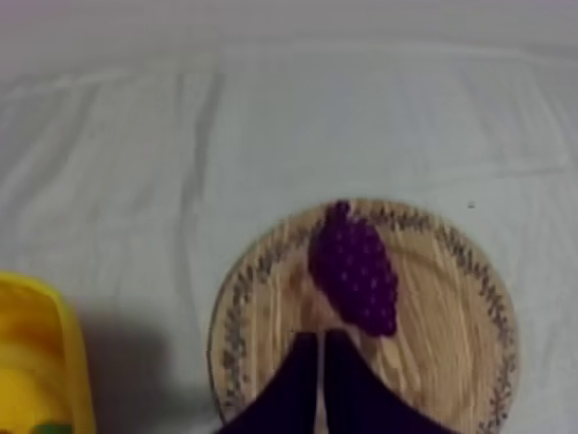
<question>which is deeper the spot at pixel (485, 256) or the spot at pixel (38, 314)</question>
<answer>the spot at pixel (485, 256)</answer>
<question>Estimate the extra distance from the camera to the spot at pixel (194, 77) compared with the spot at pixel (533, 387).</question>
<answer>145 millimetres</answer>
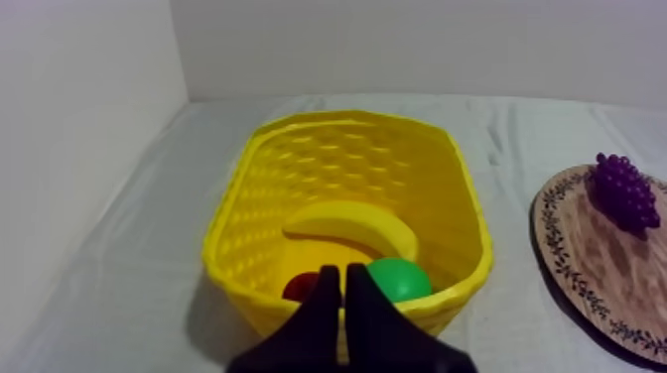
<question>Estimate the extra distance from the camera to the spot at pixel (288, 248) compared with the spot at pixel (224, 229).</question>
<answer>114 millimetres</answer>
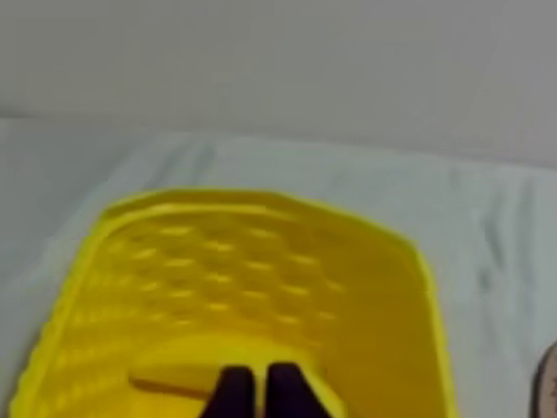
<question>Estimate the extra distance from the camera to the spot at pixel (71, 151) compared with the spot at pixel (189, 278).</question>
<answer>259 millimetres</answer>
